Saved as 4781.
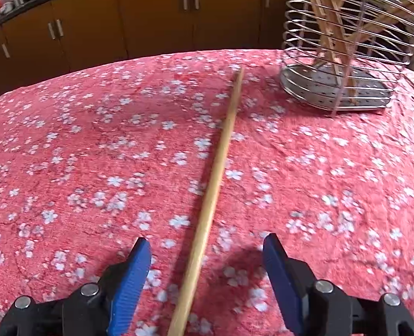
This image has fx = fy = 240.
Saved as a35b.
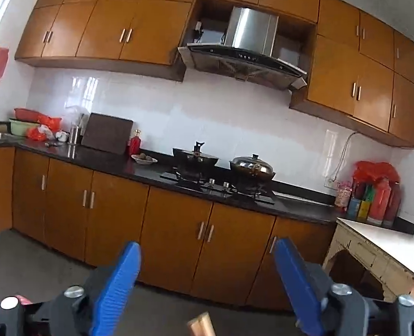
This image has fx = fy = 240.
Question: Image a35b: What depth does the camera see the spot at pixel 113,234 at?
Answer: 1.410m

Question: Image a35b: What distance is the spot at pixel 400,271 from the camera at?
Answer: 0.631m

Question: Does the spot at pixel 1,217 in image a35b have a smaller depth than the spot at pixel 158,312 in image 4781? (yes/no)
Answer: no

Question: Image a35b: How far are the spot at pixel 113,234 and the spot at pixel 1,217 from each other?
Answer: 0.994m

